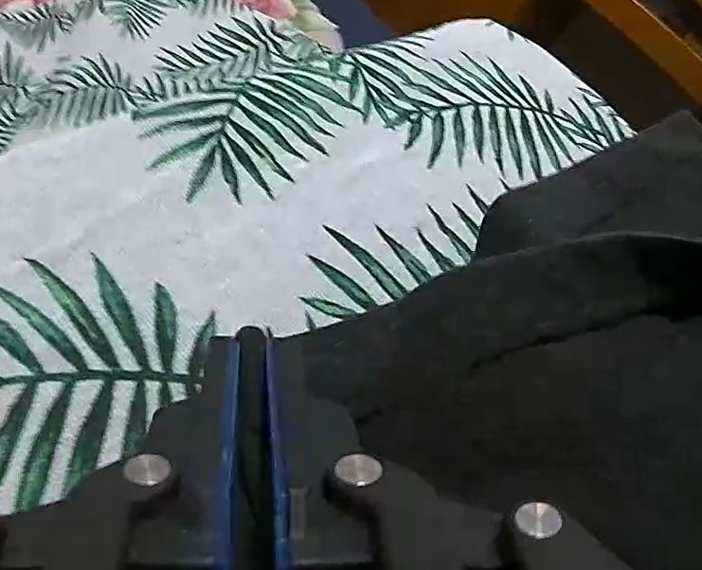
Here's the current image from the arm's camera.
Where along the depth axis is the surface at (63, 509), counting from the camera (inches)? I'd estimate 2.7 inches.
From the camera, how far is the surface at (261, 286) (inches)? The camera is 6.0 inches from the surface at (261, 286).
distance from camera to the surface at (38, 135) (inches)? 16.6 inches.
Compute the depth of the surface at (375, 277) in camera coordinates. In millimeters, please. It's about 168 millimeters away.
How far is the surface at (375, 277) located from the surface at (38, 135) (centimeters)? About 38.6 centimeters.
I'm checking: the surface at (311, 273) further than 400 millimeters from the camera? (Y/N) N
